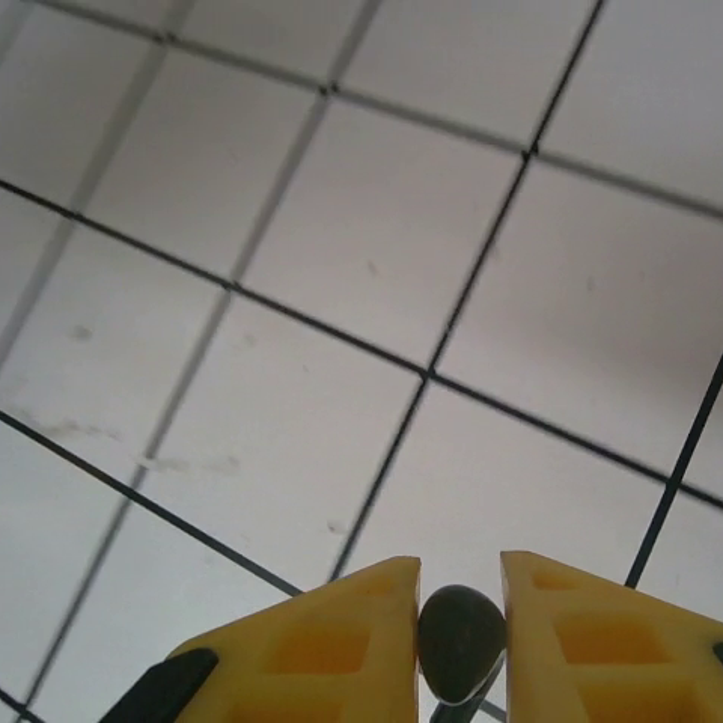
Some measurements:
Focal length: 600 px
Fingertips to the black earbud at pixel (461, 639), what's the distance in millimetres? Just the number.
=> 8
